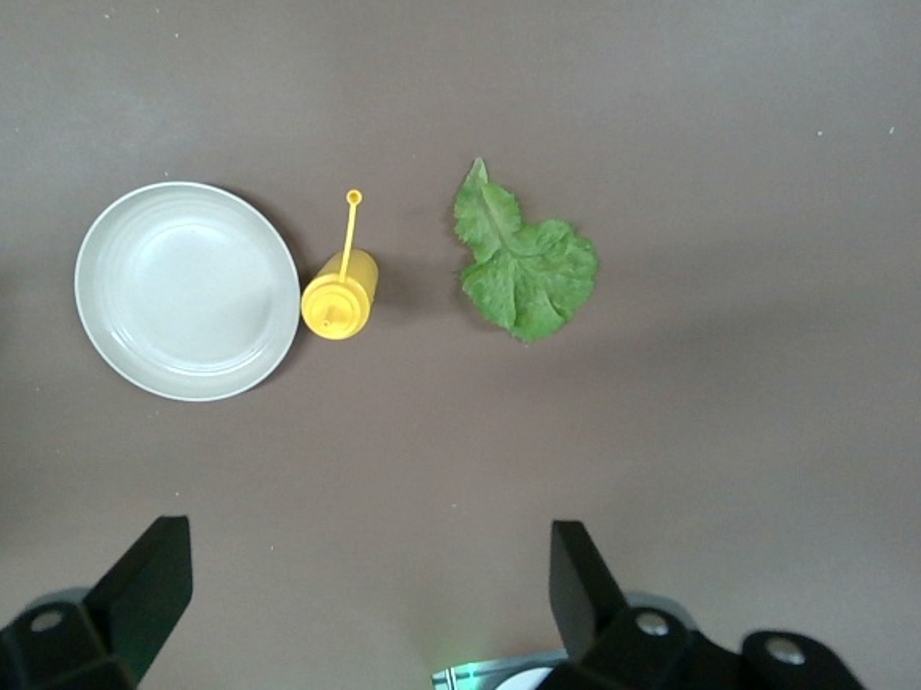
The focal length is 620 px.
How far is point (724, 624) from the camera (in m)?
0.668
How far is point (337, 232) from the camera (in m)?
0.556
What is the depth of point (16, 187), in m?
0.540
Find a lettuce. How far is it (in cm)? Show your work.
Position in the image: (521, 262)
Edge pixels: (453, 217), (579, 308)
Span in the image = √((579 - 453)² + (308 - 217)²) = 155 px
Actual span ≈ 14.6 cm
Depth = focal length × actual span / span in the image = 620 × 14.6 / 155 = 58.4 cm
